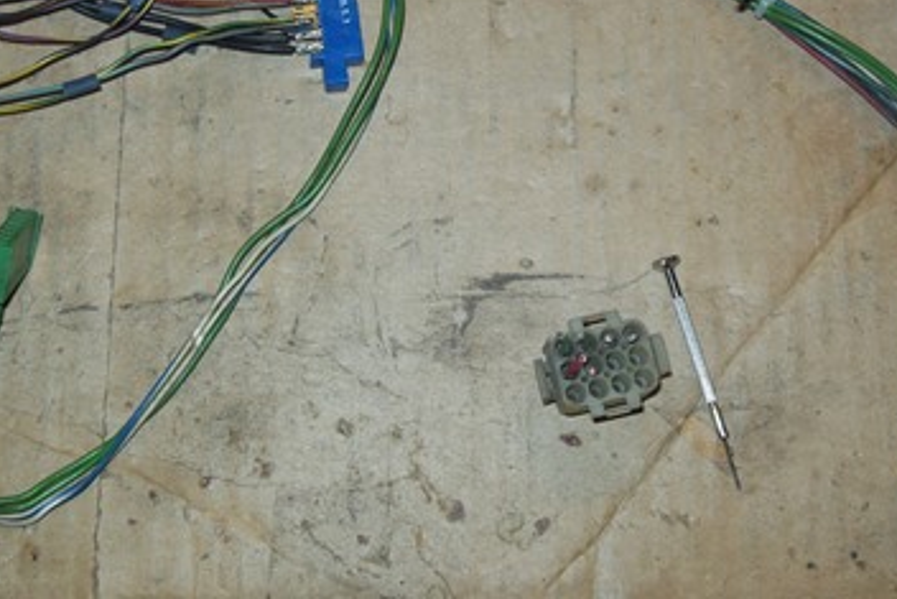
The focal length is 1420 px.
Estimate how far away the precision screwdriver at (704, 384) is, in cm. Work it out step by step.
Edge pixels: (655, 260), (740, 488)
Actual size across the line of sight ≈ 7.2 cm
Size in the image = √((740 − 655)² + (488 − 260)²) = 243 px
Depth = focal length × actual size / size in the image = 1420 × 7.2 / 243 = 42.1 cm
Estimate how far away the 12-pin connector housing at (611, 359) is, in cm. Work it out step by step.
Edge pixels: (534, 366), (670, 366)
Actual size across the line of sight ≈ 3.9 cm
Size in the image = 670 − 534 = 136 px
Depth = focal length × actual size / size in the image = 1420 × 3.9 / 136 = 40.7 cm
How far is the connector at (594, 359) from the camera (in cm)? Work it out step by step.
Edge pixels: (534, 366), (670, 366)
Actual size across the line of sight ≈ 3.9 cm
Size in the image = 670 − 534 = 136 px
Depth = focal length × actual size / size in the image = 1420 × 3.9 / 136 = 40.7 cm
